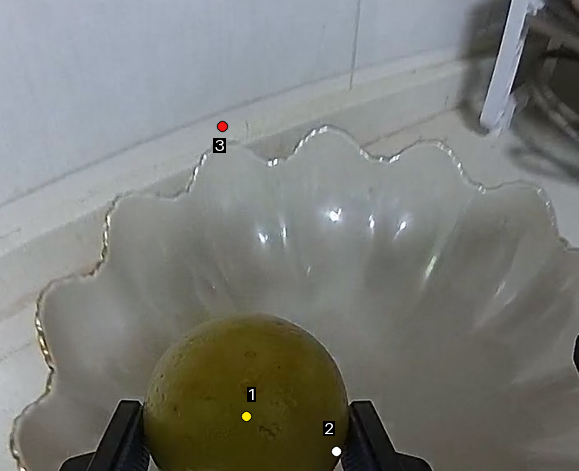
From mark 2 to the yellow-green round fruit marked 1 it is 25 mm.
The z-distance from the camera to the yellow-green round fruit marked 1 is 94 mm.
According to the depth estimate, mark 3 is 314 mm from the camera.
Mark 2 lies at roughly 104 mm from the camera.
